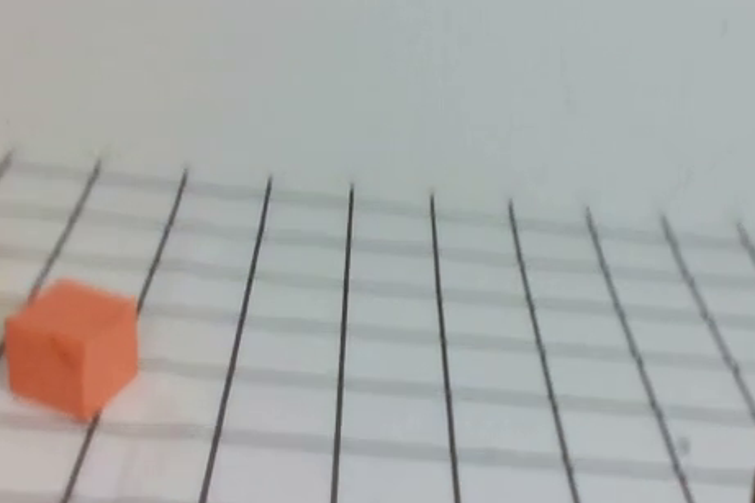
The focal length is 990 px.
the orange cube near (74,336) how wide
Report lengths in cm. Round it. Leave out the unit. 5
